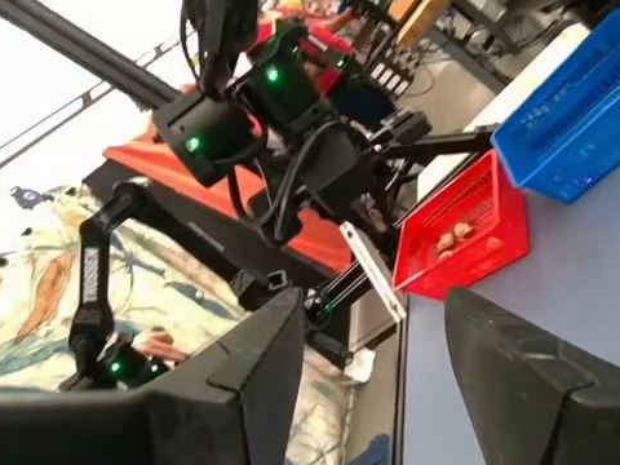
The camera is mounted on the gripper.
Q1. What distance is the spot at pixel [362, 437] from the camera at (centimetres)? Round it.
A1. 173 centimetres

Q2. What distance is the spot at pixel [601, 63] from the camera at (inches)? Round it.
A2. 15 inches

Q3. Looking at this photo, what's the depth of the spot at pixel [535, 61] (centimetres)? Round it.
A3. 58 centimetres

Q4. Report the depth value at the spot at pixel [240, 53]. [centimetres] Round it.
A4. 34 centimetres

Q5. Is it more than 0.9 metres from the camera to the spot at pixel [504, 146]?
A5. no

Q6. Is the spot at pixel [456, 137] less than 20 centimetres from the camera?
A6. no

